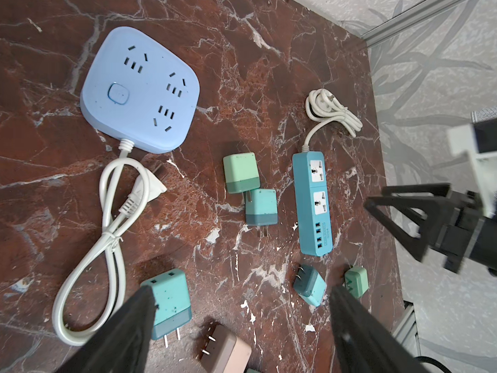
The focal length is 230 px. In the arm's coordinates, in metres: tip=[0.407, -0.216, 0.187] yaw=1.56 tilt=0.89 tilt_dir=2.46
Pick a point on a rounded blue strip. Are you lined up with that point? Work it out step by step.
Rounded blue strip: at (140, 88)
Where the gripper would land if lowered straight down: (132, 250)
Offset right in the image: about -0.014 m, after correcting for the viewing angle (in raw pixels, the point is right of the landing spot)
Offset up in the image: about 0.145 m
Image right, in the arm's axes = (cos(yaw), sin(yaw)) = (cos(1.56), sin(1.56)) = (0.011, 1.000)
Image up, in the arm's axes = (-sin(yaw), cos(yaw)) = (-1.000, 0.011)
Move = offset right * image right + offset up * image up = -0.014 * (0.011, 1.000) + 0.145 * (-1.000, 0.011) = (-0.145, -0.012) m
Target = tip + move = (0.407, -0.216) + (-0.145, -0.012) = (0.262, -0.228) m
Length of the move = sqrt((-0.145)^2 + (-0.012)^2) = 0.145 m
Lined up (within 0.02 m)? 0.145 >= 0.02, so no
